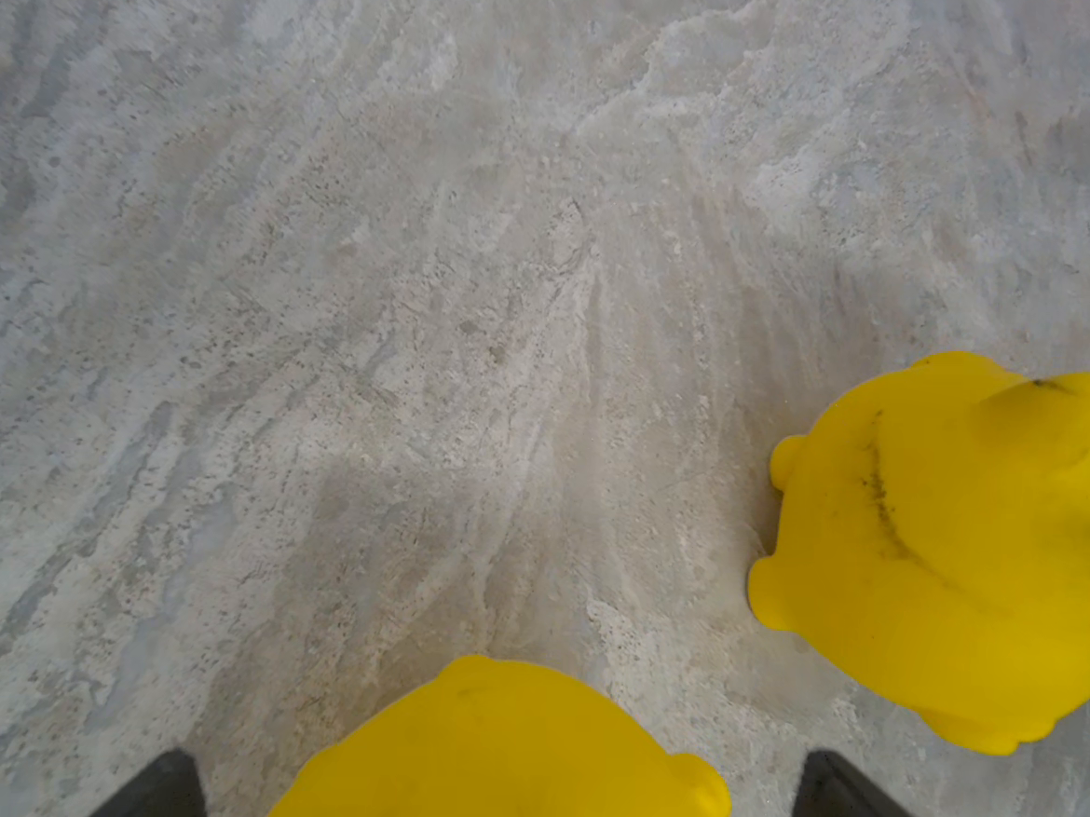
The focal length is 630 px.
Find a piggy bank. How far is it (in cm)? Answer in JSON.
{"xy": [973, 524], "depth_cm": 17.9}
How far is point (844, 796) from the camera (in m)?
0.081
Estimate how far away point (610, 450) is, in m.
0.231
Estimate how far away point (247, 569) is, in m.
0.181
